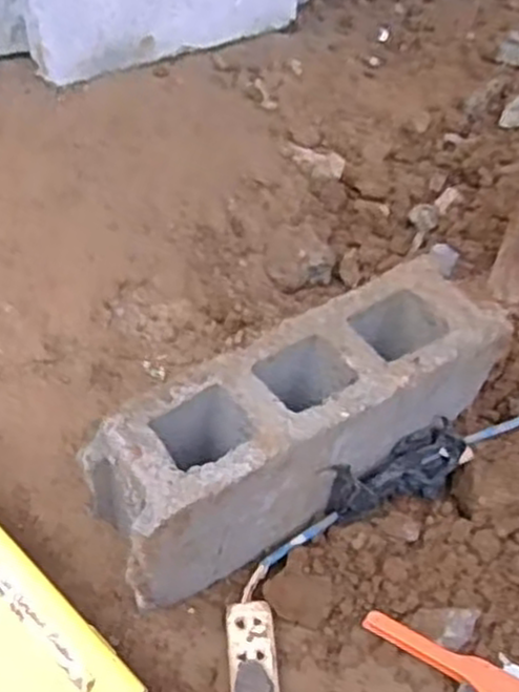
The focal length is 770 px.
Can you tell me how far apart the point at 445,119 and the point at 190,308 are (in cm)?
45.6

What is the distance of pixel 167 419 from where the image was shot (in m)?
0.67

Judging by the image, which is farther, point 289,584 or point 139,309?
point 139,309

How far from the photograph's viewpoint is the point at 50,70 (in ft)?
4.07

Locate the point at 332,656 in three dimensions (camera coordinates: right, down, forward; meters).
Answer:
(0.071, 0.288, 0.694)

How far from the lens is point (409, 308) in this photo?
2.581 ft

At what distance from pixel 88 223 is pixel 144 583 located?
544 mm

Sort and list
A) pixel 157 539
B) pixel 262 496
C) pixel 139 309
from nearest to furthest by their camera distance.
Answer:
pixel 157 539 < pixel 262 496 < pixel 139 309

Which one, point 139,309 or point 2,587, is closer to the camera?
point 2,587

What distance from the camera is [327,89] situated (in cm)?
128.7

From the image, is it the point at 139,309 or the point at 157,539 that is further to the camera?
the point at 139,309

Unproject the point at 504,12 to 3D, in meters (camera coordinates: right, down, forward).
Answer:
(0.353, -0.473, 1.426)

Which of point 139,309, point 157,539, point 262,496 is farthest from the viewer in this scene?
point 139,309

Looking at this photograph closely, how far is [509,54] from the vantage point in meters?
1.31

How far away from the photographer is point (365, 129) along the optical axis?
1.23 meters

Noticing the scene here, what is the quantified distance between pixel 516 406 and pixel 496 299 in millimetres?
126

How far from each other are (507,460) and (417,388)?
143mm

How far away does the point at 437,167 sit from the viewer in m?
1.16

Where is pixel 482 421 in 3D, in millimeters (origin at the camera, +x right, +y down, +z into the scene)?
(224, 86, 847)

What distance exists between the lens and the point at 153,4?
4.093ft

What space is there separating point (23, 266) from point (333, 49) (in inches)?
23.98

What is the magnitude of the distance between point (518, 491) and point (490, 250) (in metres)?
0.29

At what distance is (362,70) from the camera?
1310mm
